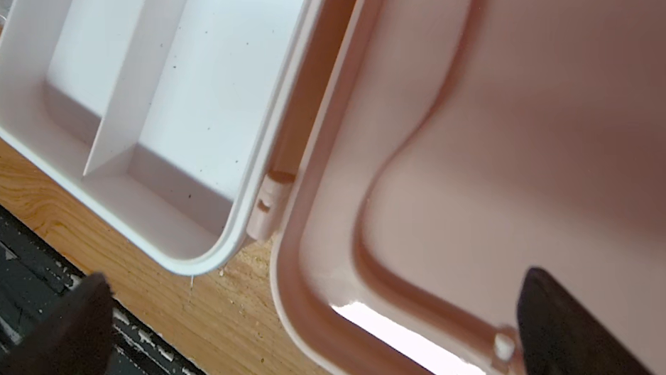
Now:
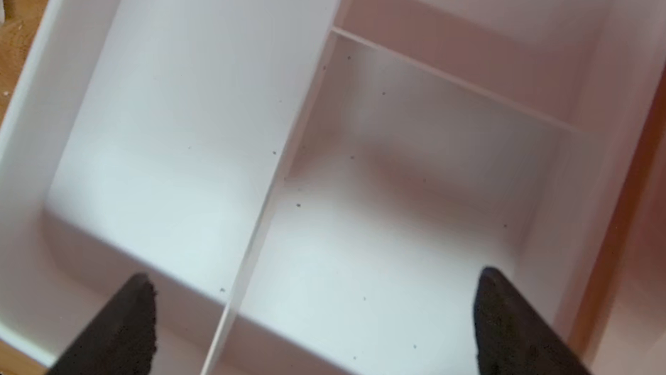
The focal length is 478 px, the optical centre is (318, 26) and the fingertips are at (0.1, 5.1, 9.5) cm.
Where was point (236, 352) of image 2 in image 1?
[136, 169]
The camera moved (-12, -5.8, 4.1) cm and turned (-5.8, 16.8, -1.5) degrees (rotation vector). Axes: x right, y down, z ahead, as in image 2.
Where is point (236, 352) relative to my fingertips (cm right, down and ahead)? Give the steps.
In image 1: (136, 169)
Lens distortion: small
Corrected for the turn = (136, 169) rotated by (5.8, -16.8, 1.5) degrees = (-46, 130)
Shift in x = -46 - 236 = -282 px
Pixels from centre = -46 - 318 = -364 px
Depth = (focal length * move right - pixels from centre * move ahead) / shift = (478 * (-12) - (-364) * 4.1) / (-282) = (-5736 - (-1492.4)) / (-282) = -4243.6 / (-282) = 15.0 cm
Right of the camera ≈ -2.6 cm
Down from the camera ≈ 9.5 cm
From the fingertips = (right, down, depth) - fingertips = (-2.6, 9.5, 15.0) - (0.1, 5.1, 9.5) = (-2.7, 4.4, 5.5) cm
Would closing now pinch that exact spot? no
